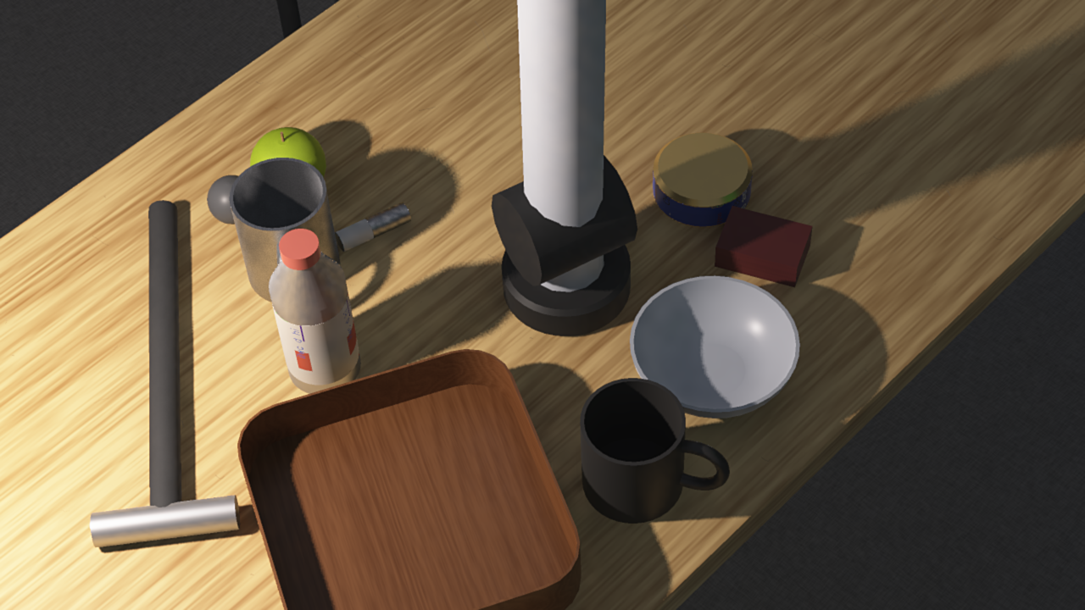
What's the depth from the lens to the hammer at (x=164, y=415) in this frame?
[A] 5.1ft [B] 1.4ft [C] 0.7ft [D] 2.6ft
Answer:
A
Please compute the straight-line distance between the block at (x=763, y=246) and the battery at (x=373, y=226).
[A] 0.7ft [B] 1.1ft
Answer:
B
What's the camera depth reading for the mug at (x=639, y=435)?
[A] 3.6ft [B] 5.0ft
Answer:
B
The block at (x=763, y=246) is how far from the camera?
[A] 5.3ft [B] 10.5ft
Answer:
A
